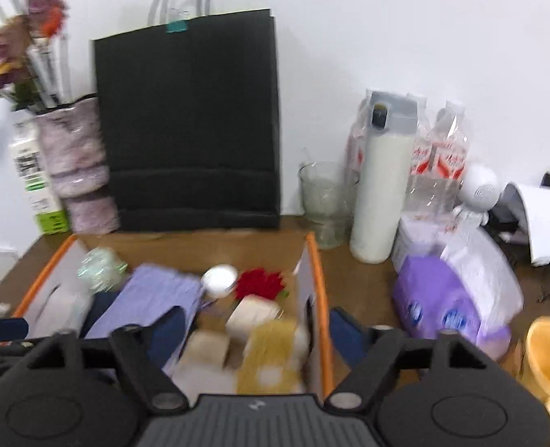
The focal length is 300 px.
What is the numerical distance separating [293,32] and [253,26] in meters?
0.118

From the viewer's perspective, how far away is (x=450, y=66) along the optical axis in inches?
14.33

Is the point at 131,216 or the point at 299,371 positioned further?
the point at 131,216

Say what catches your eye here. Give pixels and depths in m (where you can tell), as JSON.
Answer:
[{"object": "box", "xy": [316, 272], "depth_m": 0.298}, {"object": "white thermos", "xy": [381, 187], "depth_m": 0.356}, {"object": "plush toy", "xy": [273, 353], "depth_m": 0.230}, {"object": "black paper bag", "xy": [187, 121], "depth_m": 0.352}, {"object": "glass", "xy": [324, 199]}, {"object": "flower vase", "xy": [74, 158], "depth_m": 0.377}]

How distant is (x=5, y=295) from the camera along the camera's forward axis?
13.34 inches

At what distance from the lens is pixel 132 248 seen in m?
0.368

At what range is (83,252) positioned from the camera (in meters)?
0.365

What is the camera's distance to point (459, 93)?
38.5cm

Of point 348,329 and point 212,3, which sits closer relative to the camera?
point 348,329

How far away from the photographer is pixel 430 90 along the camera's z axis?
39.1 centimetres

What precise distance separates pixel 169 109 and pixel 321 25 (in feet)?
0.794

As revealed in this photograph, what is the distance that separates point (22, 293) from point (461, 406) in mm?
537

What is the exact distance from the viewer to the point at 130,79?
325 mm

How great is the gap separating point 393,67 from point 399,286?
1.018ft

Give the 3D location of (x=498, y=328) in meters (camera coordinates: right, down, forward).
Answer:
(0.214, 0.095, 0.216)

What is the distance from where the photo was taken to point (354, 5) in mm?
336

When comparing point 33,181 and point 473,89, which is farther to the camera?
point 33,181

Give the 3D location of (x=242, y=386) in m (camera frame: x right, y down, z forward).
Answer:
(-0.024, 0.127, 0.211)
